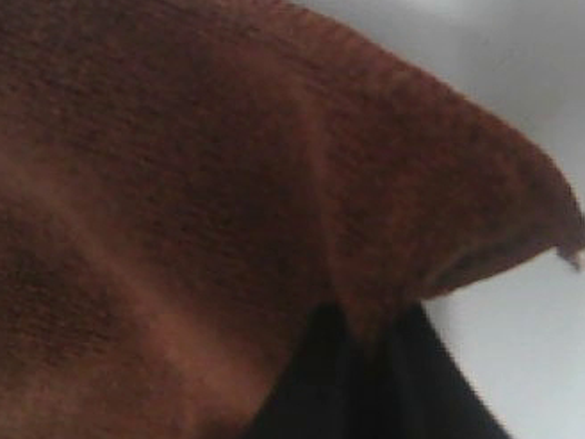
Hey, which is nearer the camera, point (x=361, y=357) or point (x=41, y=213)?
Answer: Point (x=361, y=357)
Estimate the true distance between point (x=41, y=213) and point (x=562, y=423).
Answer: 99 millimetres
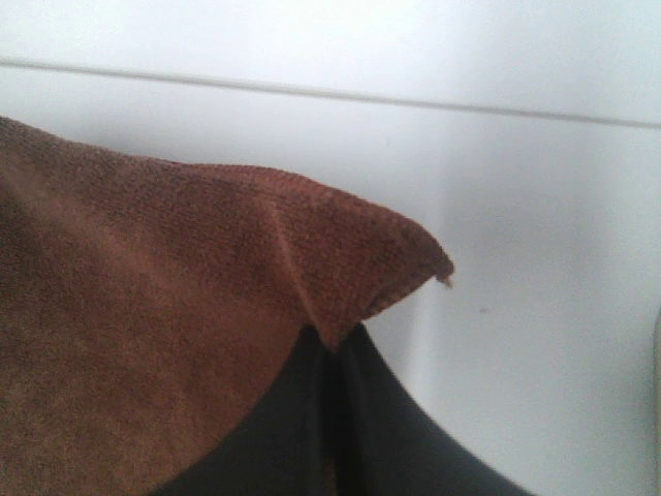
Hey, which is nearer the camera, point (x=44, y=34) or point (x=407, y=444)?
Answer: Point (x=407, y=444)
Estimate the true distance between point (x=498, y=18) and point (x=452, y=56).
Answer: 27 millimetres
